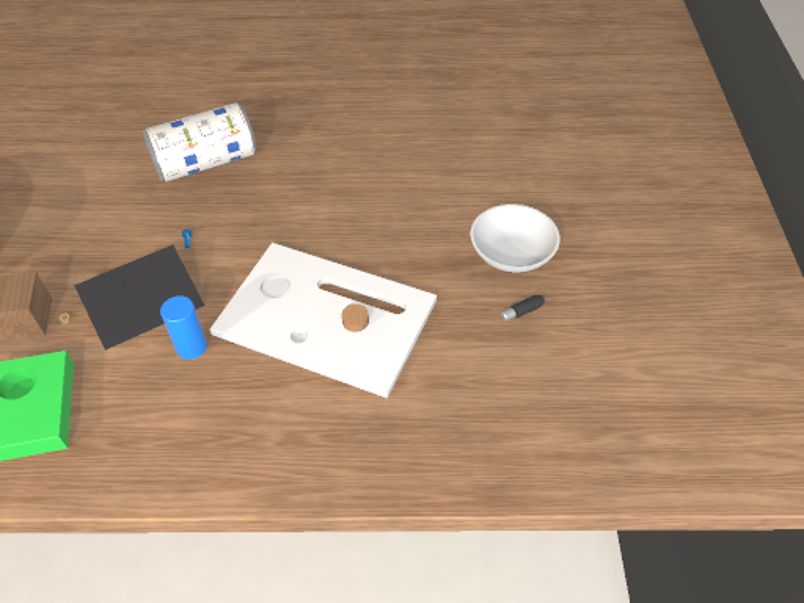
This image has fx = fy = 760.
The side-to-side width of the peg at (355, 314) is 3 cm.
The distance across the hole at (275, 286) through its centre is 3 cm.
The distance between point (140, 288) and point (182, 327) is 11 cm.
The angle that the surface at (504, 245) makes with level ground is 0°.
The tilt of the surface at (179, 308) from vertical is 89°.
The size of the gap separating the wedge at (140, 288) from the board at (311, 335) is 3 cm.
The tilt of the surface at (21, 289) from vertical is 90°.
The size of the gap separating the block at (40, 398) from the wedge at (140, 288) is 3 cm.
